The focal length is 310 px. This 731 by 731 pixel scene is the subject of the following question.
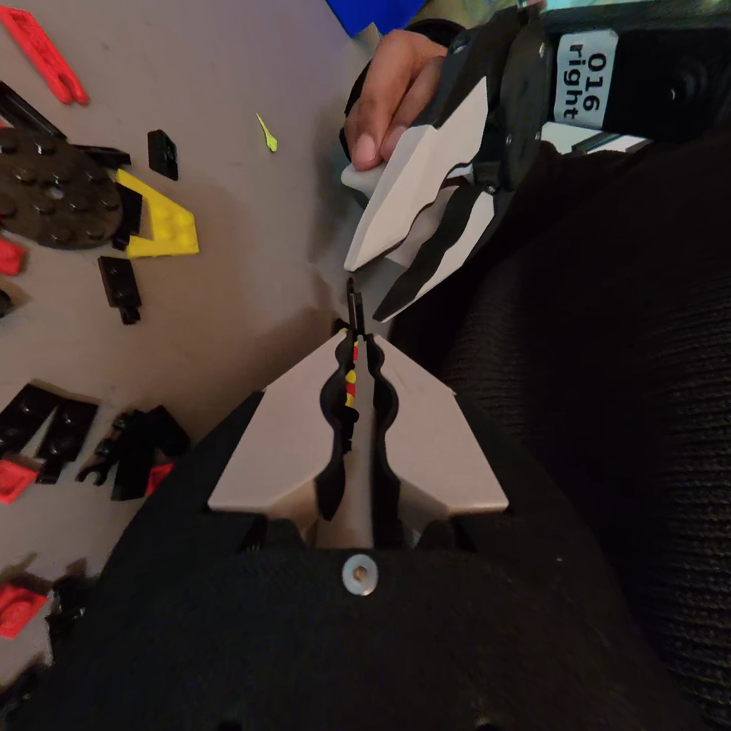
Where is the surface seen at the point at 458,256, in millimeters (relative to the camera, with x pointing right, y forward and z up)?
(52, 173, 62)

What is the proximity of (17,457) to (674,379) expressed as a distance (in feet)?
0.801

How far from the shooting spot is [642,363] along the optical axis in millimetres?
158

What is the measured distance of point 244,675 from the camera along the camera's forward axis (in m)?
0.040

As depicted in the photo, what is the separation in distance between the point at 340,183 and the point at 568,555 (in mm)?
251

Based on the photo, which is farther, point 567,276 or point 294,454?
point 567,276

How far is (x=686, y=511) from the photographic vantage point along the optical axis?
12.7cm

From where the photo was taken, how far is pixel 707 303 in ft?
0.489

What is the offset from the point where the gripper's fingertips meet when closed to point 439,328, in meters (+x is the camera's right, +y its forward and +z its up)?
(0.061, 0.100, 0.016)

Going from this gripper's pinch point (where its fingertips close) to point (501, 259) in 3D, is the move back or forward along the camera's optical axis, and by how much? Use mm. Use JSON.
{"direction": "forward", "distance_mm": 139}

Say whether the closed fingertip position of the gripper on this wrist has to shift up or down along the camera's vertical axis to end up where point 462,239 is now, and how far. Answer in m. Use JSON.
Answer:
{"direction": "up", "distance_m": 0.055}

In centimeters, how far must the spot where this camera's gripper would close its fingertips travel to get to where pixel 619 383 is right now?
13.8

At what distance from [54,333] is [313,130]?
0.208 m

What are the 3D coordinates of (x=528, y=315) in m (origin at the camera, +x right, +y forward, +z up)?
(0.118, 0.223, 0.036)

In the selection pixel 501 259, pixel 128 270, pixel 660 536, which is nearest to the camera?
pixel 128 270

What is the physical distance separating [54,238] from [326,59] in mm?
272

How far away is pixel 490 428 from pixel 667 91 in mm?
175

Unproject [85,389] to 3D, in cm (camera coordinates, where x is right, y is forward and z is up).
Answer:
(-8.3, 9.0, -0.7)

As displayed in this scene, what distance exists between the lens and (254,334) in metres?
0.142

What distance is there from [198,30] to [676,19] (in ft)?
0.681

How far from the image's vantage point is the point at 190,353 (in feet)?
0.384

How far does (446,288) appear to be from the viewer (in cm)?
27.9

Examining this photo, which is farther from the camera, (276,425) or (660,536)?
(660,536)

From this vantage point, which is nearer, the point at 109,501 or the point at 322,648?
the point at 322,648

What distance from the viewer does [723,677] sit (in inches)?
4.31

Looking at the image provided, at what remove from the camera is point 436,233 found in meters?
0.172

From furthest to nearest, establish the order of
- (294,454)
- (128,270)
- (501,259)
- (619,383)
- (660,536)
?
(501,259), (619,383), (660,536), (128,270), (294,454)
